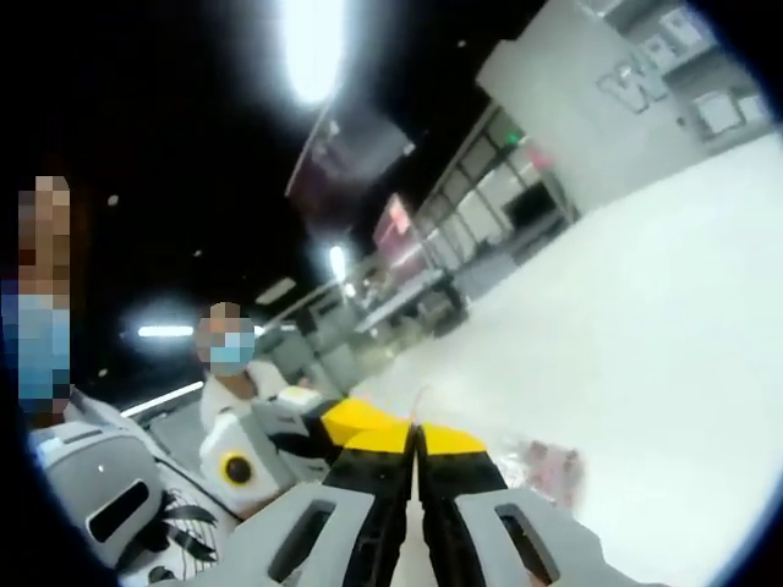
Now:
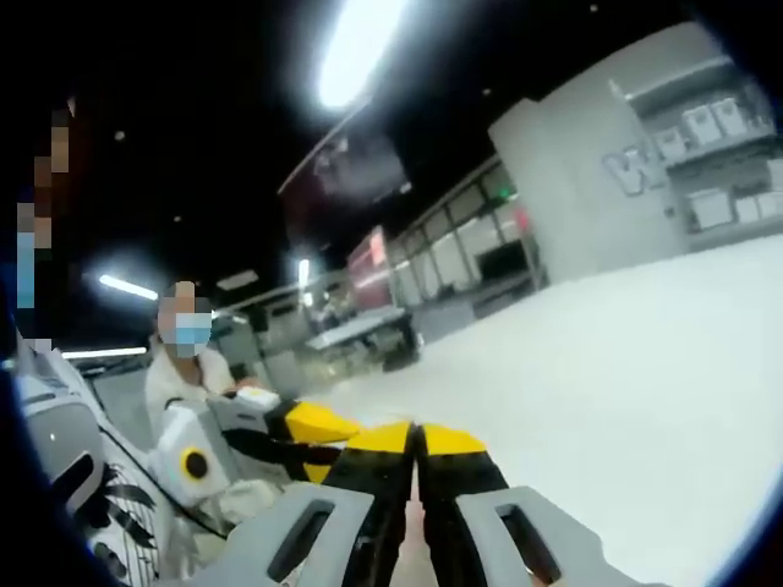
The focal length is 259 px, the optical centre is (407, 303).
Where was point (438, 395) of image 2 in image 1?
[492, 348]
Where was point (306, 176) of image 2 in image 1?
[307, 169]
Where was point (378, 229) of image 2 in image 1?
[395, 197]
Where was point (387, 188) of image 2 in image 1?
[392, 156]
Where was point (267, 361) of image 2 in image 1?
[323, 360]
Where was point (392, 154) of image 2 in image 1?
[385, 121]
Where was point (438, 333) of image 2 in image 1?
[482, 288]
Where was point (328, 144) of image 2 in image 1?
[320, 132]
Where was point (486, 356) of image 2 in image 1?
[533, 298]
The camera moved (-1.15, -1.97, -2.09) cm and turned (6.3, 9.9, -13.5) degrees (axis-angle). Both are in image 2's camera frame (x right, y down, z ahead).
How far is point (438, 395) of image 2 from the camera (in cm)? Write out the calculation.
In image 1: (492, 348)
Lens distortion: small
Without the rotation = (492, 348) rotated by (-6.3, -9.9, 13.5) degrees = (431, 389)
Disparity in x = 431 - 438 = -7 px, too small to triangulate
Depth ≈ 42.9 cm
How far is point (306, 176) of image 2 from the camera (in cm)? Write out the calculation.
In image 1: (307, 169)
Lens distortion: too large to triangulate
Depth ≈ 79.9 cm
